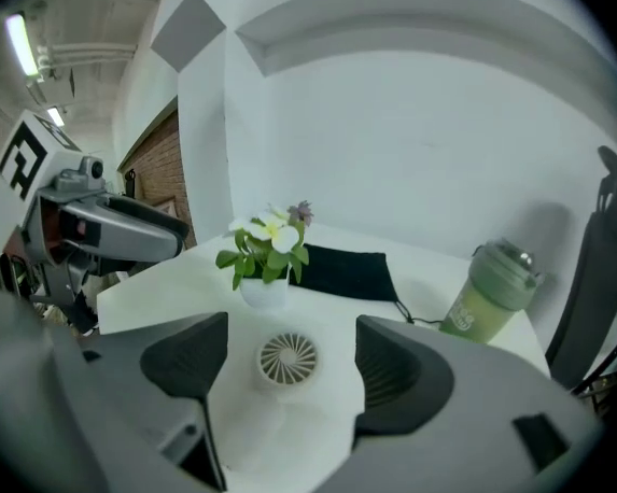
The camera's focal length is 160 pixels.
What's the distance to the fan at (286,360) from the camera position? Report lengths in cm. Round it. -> The camera is 14 centimetres from the fan at (286,360).
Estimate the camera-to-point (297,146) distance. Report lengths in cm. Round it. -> Roughly 53 centimetres from the viewpoint.
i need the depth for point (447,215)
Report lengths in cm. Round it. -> Depth: 41 centimetres.
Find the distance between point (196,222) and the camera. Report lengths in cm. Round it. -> Around 72 centimetres.
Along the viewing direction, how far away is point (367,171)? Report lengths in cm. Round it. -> Somewhere near 47 centimetres.
